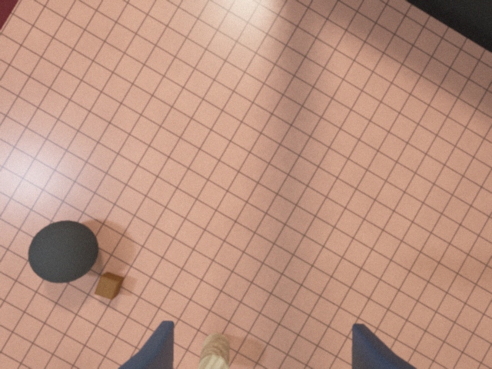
<question>how far left-right is pixel column 106, row 240 relative to the hand
Answer in a sentence.</question>
<answer>Measured left/right from the fingertips, pixel column 106, row 240 sits 17.1 centimeters left.</answer>
<question>How far the fingers are from the cylinder? Answer in a sentence.</question>
<answer>The gap between the jaw tips and the cylinder is about 23.8 centimeters.</answer>
<question>wrist cam says up or down from the gripper's centerline for pixel column 329, row 31? Answer in a sentence.</question>
<answer>For the jaws to point directly at pixel column 329, row 31, the camera frame direction is up.</answer>
<question>Left/right offset of the cube with respect to the end effector? Answer in a sentence.</question>
<answer>Compared with the fingertips, the cube sits off to the side by 15.8 centimeters left.</answer>
<question>the ball less than 70 centimeters from the end effector fingertips</question>
<answer>yep</answer>
<question>Which way should the end effector shift to line up with pixel column 329, row 31, left or right? Answer in a sentence.</question>
<answer>To grasp pixel column 329, row 31, the jaws have to slide right.</answer>
<question>In the photo, does pixel column 359, row 63 appear to the left of the hand?</question>
<answer>nope</answer>
